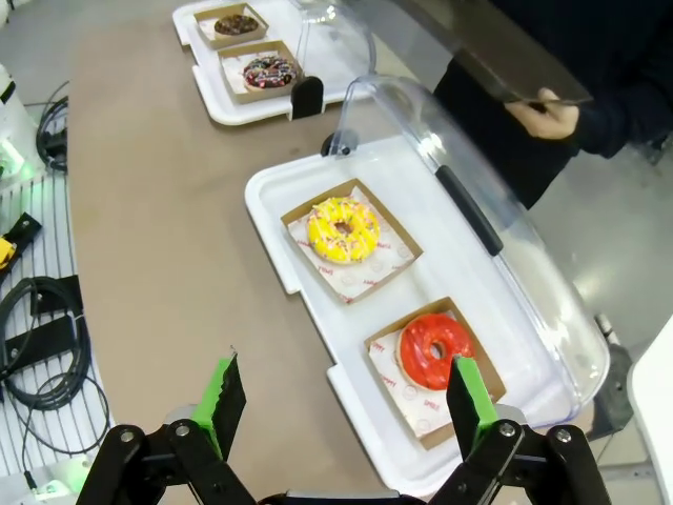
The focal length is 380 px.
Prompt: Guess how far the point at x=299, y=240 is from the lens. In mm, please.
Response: Somewhere near 480 millimetres.

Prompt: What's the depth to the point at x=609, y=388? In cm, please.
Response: Close to 104.0 centimetres.

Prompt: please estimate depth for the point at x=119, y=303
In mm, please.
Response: Somewhere near 424 millimetres.

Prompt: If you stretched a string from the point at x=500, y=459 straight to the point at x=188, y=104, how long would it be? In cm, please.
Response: Straight line: 66.6 centimetres.

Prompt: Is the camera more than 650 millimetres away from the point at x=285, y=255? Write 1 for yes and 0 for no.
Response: 0

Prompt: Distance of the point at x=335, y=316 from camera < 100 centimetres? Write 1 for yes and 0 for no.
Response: 1

